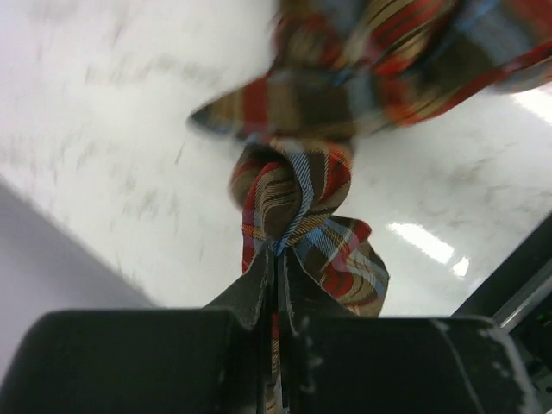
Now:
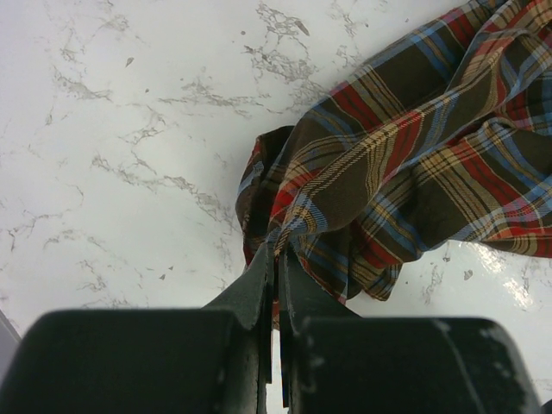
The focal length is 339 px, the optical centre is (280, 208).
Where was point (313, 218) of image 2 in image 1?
moved
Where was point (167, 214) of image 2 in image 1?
[158, 115]
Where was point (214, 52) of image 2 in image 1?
out of view
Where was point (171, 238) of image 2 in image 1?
[169, 136]
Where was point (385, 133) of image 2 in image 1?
moved
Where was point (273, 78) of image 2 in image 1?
out of view
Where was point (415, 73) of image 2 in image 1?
out of view
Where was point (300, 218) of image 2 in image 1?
moved
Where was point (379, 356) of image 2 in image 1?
on the gripper
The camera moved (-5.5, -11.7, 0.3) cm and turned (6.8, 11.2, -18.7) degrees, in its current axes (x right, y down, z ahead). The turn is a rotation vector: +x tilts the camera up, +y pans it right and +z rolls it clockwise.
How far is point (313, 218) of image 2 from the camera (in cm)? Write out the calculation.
Same point in image 1: it moved, so can't triangulate
Depth by eye ≈ 14.6 cm
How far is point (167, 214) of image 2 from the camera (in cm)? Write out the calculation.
Same point in image 1: (158, 115)
Lens distortion: small
Corrected for the turn = (158, 115) rotated by (-6.8, -11.2, 18.7) degrees = (116, 104)
Disparity in y = 104 - 214 = -110 px
Pixels from centre = 104 - 208 = -104 px
Depth = (focal length × move down - pixels from centre × move ahead) / disparity = (339 × (-11.7) - (-104) × 0.3) / (-110) = (-3966.3 - (-31.2)) / (-110) = -3935.1 / (-110) = 35.8 cm
